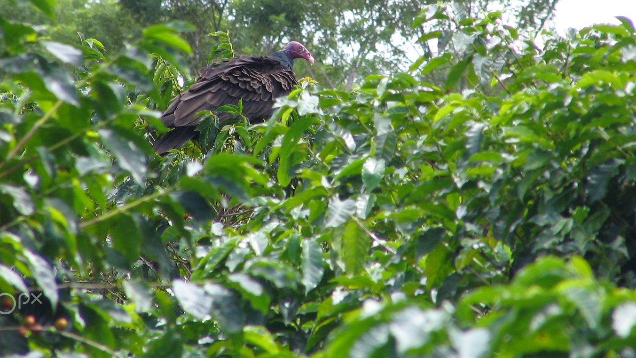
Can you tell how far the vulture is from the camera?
about 3.38 metres
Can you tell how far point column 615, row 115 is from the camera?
about 1.50 metres
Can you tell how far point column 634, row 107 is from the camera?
about 1.50 metres
